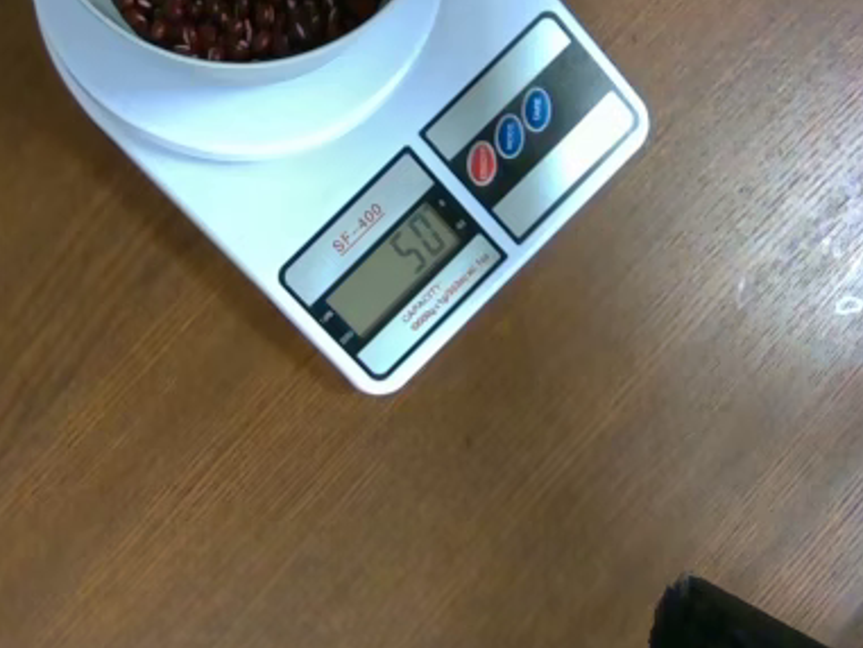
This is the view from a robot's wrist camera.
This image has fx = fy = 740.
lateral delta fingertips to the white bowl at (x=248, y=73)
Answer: 2.1 cm to the left.
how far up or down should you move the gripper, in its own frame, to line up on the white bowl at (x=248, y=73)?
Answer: 5.1 cm up.
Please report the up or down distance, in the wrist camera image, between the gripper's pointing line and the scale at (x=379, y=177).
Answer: 1.0 cm up.
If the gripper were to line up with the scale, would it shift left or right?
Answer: Right.
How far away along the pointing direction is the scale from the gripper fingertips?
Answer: Around 19.9 cm.
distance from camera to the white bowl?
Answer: Around 20.9 cm.
